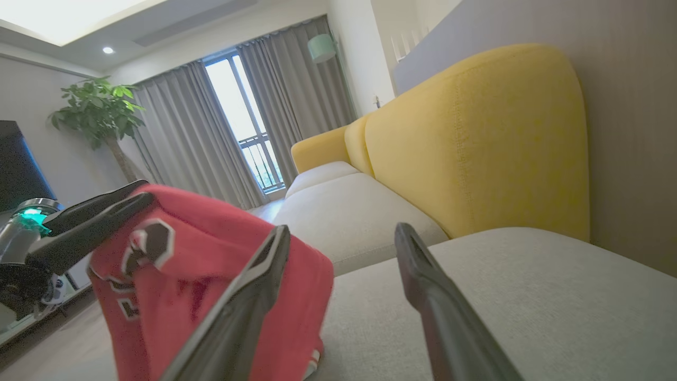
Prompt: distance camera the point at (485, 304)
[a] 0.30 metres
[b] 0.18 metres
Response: [a]

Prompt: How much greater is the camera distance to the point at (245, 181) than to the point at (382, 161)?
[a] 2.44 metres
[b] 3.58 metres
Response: [a]

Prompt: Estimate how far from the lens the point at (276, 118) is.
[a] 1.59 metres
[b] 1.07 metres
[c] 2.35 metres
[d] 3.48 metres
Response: [d]

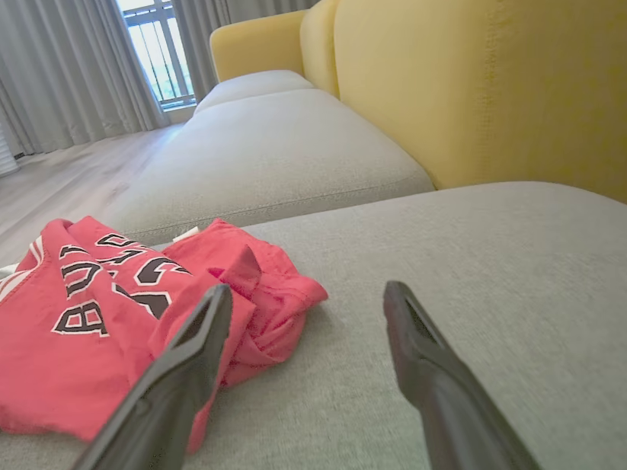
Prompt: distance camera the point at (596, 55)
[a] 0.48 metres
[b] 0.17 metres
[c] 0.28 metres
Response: [a]

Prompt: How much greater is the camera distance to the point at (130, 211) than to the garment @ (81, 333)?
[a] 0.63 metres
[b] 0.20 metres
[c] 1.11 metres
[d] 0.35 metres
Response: [d]

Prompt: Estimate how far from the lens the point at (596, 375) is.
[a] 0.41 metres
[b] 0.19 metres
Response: [b]

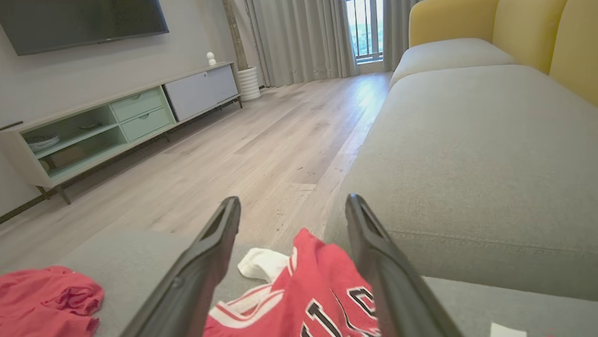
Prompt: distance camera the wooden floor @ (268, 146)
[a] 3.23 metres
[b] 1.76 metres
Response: [b]

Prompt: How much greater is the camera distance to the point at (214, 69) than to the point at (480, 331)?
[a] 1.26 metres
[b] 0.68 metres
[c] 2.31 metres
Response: [c]

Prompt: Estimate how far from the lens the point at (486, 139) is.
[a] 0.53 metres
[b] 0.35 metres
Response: [a]

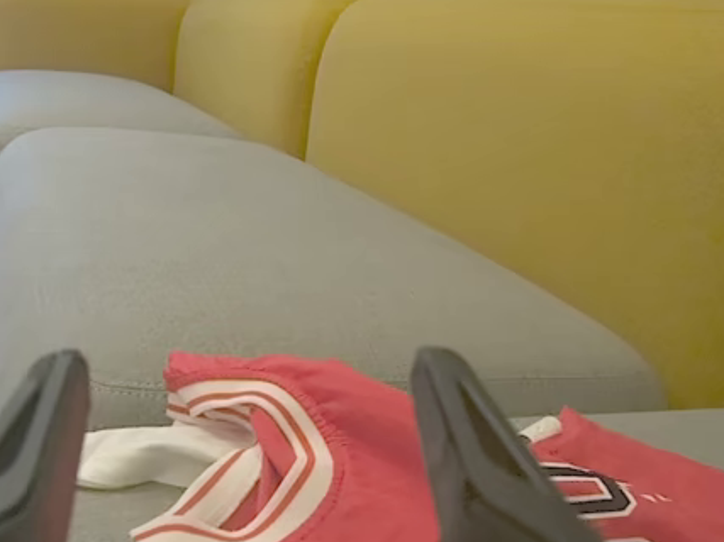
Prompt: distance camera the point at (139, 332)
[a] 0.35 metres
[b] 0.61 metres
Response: [b]

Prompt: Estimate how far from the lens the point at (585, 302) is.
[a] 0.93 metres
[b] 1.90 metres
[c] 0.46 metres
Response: [a]

